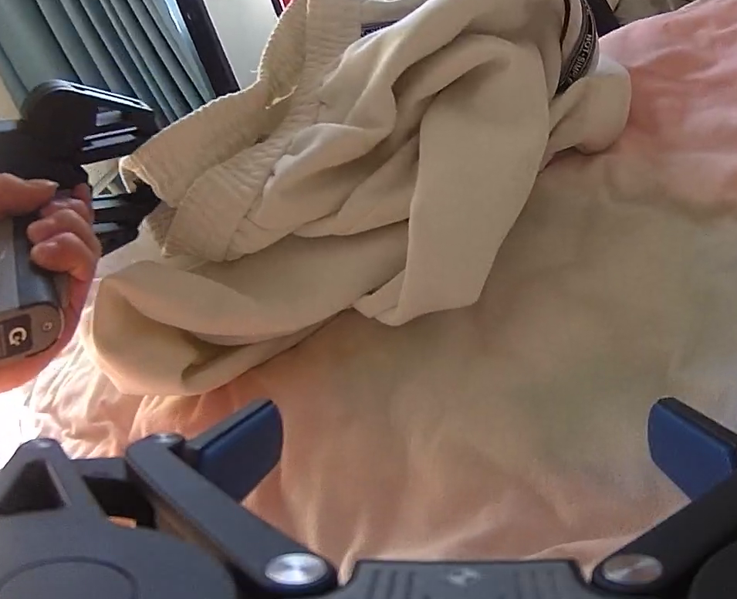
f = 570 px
Range to the cream sweatshirt seen at [379, 160]?
33.1 centimetres
Range to the spot at [549, 533]?
19.2 centimetres
Range to the spot at [520, 217]?
32.9 centimetres
Range to the spot at [620, 95]?
32.4 centimetres
Range to the spot at [116, 116]?
31.8 centimetres
Range to the spot at [277, 350]?
34.8 centimetres
what is distance of the spot at [447, 23] to the camera
30.4 centimetres
